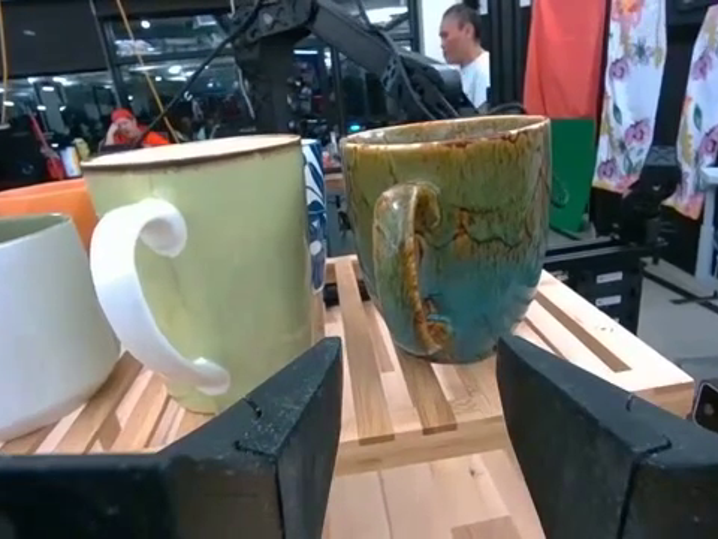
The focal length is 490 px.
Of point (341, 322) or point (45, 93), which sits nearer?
point (341, 322)

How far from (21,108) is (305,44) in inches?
123.37

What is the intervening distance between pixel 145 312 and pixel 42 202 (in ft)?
0.569

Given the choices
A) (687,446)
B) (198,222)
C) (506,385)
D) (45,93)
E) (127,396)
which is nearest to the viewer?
(687,446)

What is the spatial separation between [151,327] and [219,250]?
0.138 feet

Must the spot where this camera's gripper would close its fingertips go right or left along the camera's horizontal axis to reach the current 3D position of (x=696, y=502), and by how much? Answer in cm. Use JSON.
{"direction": "right", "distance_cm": 2.1}

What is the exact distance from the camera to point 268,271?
211mm

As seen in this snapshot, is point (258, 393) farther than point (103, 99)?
No

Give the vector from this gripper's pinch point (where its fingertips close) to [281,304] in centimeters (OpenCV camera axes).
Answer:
(-4.8, -0.4, 11.1)

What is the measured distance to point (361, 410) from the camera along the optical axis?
22.6 centimetres

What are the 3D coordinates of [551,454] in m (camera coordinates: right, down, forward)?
(0.032, 0.031, 0.079)

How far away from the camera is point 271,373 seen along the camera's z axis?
227mm

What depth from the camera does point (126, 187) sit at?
19.6 cm

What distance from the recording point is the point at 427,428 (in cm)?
21.0

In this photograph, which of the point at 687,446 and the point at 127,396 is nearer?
the point at 687,446

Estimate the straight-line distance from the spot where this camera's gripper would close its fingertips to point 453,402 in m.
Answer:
0.129

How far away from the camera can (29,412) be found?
230 mm

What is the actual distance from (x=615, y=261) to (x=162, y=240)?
2.441 feet

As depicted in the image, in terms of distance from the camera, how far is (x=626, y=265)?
2.498 feet

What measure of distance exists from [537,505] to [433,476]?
14.71 inches

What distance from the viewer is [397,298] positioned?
192 millimetres

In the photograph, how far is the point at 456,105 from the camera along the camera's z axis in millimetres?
561

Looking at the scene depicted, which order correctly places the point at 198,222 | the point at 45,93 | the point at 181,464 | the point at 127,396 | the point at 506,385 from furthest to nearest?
1. the point at 45,93
2. the point at 127,396
3. the point at 198,222
4. the point at 506,385
5. the point at 181,464

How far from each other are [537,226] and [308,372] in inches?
6.03

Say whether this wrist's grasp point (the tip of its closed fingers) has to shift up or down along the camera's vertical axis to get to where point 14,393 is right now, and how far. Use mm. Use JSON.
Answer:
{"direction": "down", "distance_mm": 37}

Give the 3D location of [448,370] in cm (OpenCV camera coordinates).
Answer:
(4.7, 5.3, 25.5)

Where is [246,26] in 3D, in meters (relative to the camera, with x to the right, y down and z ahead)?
(-0.141, -0.304, 0.608)
